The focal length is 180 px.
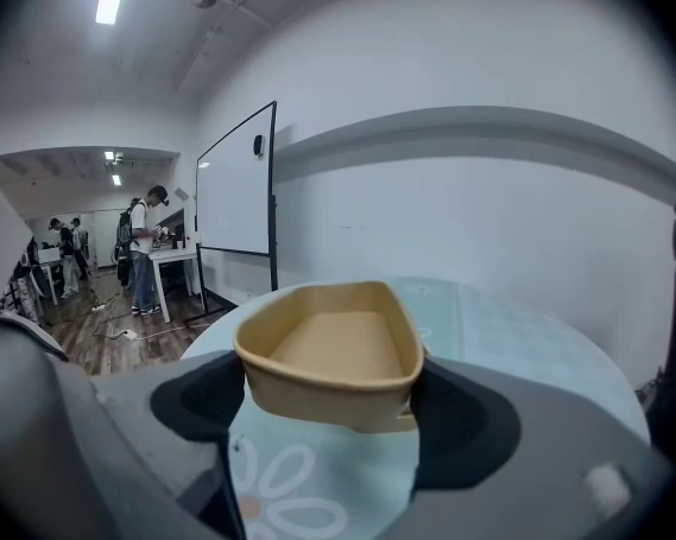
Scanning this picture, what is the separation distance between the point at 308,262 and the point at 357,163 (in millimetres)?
694

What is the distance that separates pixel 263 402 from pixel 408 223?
90.6cm

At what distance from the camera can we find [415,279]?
0.835 m

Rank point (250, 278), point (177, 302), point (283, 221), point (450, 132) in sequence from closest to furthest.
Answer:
point (450, 132), point (283, 221), point (250, 278), point (177, 302)

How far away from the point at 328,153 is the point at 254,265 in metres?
1.136

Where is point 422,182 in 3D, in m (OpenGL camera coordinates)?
(0.405, 0.415, -0.766)

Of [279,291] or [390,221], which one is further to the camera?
[390,221]

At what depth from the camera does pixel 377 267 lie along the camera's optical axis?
0.965 m

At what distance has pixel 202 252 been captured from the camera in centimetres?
220.8

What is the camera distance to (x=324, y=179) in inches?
40.30

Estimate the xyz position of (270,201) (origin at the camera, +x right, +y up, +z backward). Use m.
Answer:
(-0.360, 0.370, -0.883)

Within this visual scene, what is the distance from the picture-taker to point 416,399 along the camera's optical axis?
0.233 feet

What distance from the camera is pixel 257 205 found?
0.942m

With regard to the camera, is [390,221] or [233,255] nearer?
[390,221]

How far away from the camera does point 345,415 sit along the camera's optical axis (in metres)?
0.068

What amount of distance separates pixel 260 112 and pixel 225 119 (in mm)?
1053

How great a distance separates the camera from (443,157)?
0.690m
